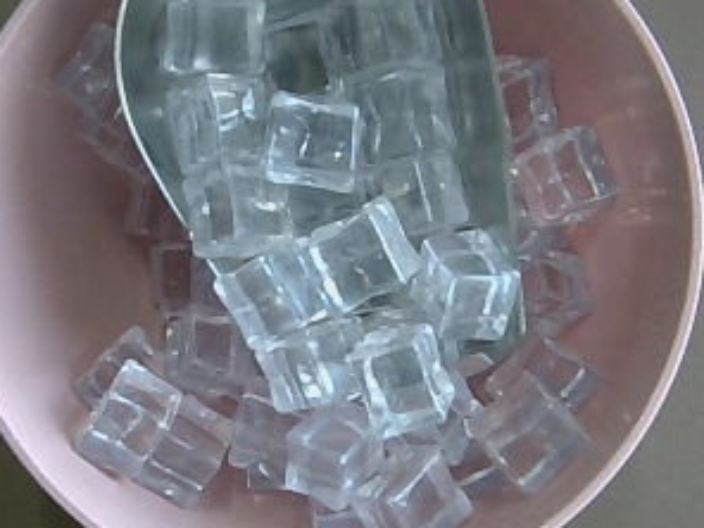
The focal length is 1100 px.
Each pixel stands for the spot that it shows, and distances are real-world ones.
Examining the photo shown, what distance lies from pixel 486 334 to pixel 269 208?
6.7 centimetres

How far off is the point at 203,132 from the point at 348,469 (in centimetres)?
10.0

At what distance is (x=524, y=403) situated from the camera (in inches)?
11.91

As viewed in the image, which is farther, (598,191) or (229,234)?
(598,191)

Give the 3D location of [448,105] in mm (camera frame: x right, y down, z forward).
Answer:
(26, -42, 303)

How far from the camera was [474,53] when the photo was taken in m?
0.295

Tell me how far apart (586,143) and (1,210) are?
0.564 ft

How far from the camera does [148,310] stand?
0.366 meters

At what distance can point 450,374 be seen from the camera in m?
0.299

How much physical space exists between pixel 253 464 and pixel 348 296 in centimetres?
7.1

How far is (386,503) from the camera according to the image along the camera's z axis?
0.296 meters

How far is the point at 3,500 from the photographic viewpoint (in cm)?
37.7

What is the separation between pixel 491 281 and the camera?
294mm

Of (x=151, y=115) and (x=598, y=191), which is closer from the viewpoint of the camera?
(x=151, y=115)

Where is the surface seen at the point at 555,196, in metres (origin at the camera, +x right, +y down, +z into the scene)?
(0.061, -0.020, 0.337)

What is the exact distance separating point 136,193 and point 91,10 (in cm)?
6.7

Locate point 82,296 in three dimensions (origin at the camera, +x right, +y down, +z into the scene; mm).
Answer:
(-86, 10, 346)

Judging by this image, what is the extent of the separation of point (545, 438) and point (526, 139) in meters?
0.094

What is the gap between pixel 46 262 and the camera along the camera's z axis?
33.0 cm

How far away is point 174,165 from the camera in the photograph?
0.302m

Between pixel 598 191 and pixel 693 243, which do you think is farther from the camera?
pixel 598 191
